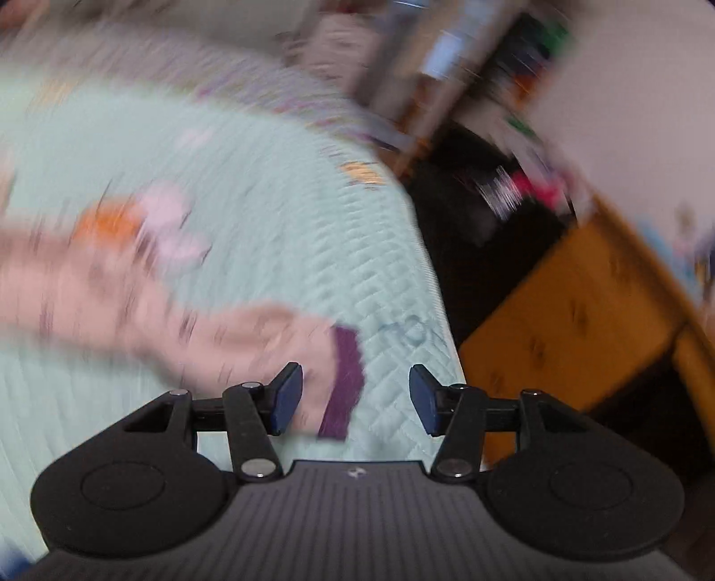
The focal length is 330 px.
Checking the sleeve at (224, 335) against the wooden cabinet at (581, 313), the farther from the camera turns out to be the wooden cabinet.
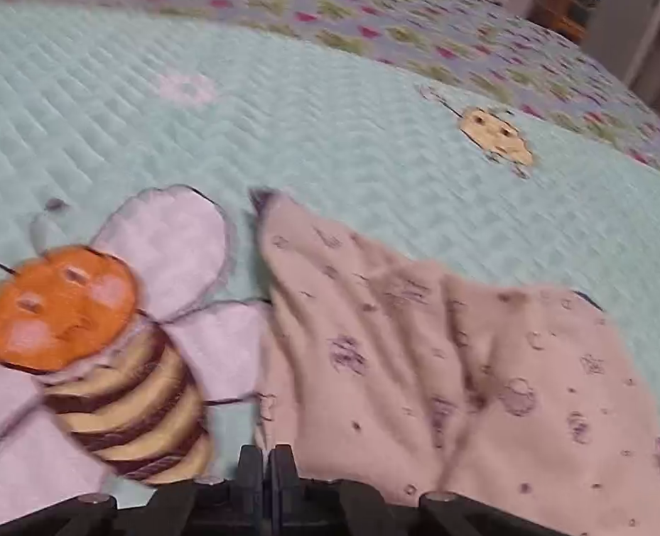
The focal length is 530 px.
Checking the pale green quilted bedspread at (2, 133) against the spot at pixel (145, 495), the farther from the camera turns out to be the pale green quilted bedspread at (2, 133).
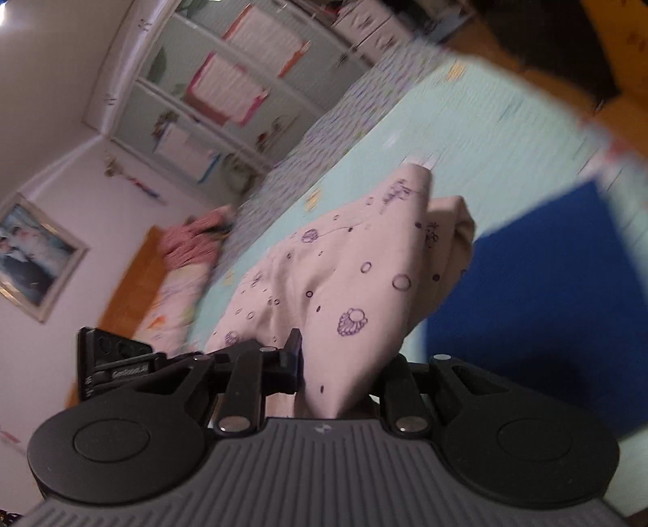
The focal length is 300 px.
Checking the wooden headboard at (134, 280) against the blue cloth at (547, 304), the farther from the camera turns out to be the wooden headboard.
